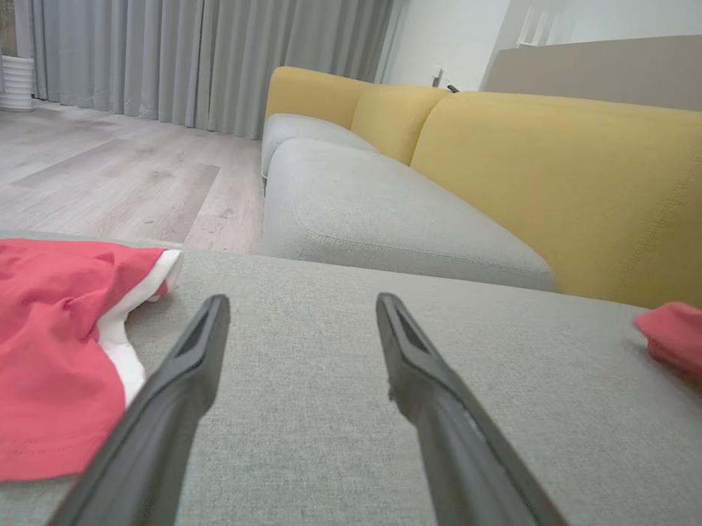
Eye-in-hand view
1. Given the point at (662, 60) and the point at (80, 115), return the one farther from the camera.
the point at (80, 115)
2. depth of the point at (54, 90)
(Unit: centimeters)
roughly 286.0 cm
3. I want to know how far the point at (230, 454) is from the point at (54, 90). (Unit: centimeters)
roughly 399.8 cm
4. The point at (210, 59) farther than the point at (230, 454) by in centimeters?
roughly 291.7 cm
